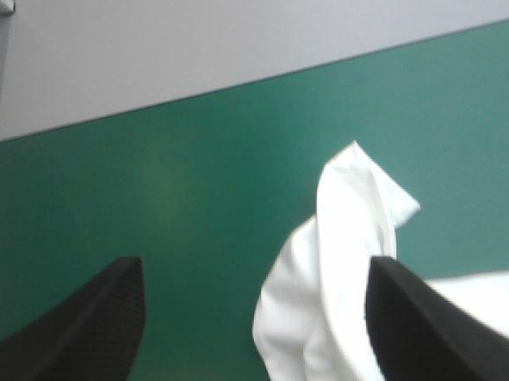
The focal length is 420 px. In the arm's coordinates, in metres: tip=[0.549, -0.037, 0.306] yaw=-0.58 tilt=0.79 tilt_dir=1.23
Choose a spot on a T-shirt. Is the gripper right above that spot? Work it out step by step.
T-shirt: at (352, 230)
Where the gripper would land: (325, 324)
Offset right in the image ~ 0.027 m
Offset up in the image ~ 0.069 m
Image right, in the arm's axes = (cos(yaw), sin(yaw)) = (cos(-0.58), sin(-0.58)) = (0.836, -0.548)
Image up, in the arm's axes = (-sin(yaw), cos(yaw)) = (0.548, 0.836)
Move = offset right * image right + offset up * image up = 0.027 * (0.836, -0.548) + 0.069 * (0.548, 0.836) = (0.060, 0.043) m
Goal = tip + move = (0.549, -0.037) + (0.060, 0.043) = (0.609, 0.006) m
Length of the move = sqrt(0.060**2 + 0.043**2) = 0.074 m
Lined up (within 0.02 m)? 0.074 >= 0.02, so no
